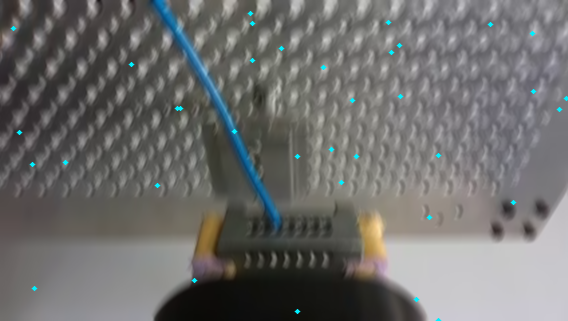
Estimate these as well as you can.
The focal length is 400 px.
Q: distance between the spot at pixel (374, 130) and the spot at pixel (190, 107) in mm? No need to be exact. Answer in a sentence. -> The spot at pixel (190, 107) lies at a distance from the spot at pixel (374, 130) of about 134mm.
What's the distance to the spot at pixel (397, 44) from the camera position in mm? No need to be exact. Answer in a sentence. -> The range from the camera to the spot at pixel (397, 44) is 256mm.
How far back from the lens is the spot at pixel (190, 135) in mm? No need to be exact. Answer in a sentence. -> The distance between the lens and the spot at pixel (190, 135) is 299mm.
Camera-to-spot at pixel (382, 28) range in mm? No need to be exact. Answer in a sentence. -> From the viewpoint of this photo, the spot at pixel (382, 28) is 248mm away.
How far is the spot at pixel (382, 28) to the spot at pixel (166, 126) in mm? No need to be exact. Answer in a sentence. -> Between the spot at pixel (382, 28) and the spot at pixel (166, 126), the distance is 162mm.
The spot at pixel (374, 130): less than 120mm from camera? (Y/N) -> N
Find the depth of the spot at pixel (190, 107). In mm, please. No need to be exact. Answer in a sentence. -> In camera coordinates, the spot at pixel (190, 107) has a depth of 283mm.
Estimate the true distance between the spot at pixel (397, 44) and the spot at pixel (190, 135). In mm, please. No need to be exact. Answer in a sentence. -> From the spot at pixel (397, 44) to the spot at pixel (190, 135) it is 157mm.
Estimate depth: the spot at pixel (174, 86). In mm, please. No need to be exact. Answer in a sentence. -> The camera sees the spot at pixel (174, 86) at a depth of 272mm.
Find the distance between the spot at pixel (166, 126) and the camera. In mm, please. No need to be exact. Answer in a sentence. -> Measured from the camera, the spot at pixel (166, 126) is 293mm away.
